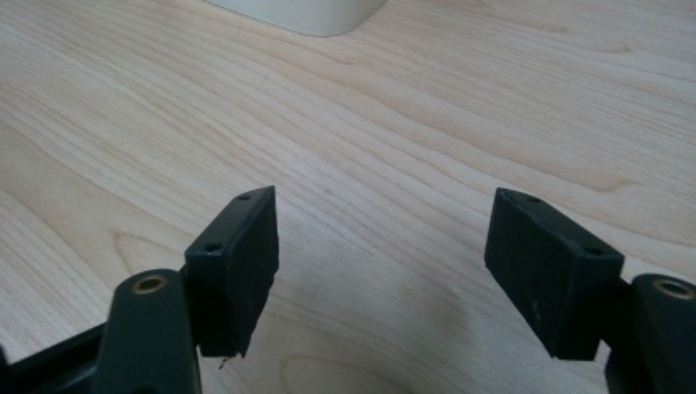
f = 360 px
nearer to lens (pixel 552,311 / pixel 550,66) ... pixel 552,311
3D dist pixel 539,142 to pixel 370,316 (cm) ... 10.7
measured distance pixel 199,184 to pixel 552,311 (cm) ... 12.4
